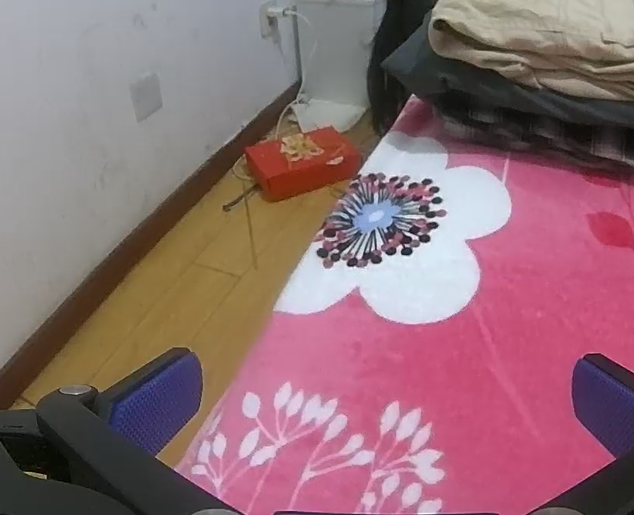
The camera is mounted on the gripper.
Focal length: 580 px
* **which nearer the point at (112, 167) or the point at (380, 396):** The point at (380, 396).
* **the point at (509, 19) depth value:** 47.8 cm.
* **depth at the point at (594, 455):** 30.1 cm.
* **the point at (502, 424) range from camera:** 32.9 cm.
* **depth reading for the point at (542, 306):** 39.5 cm.
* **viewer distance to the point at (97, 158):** 106.2 cm.
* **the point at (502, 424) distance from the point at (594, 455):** 6.0 cm.
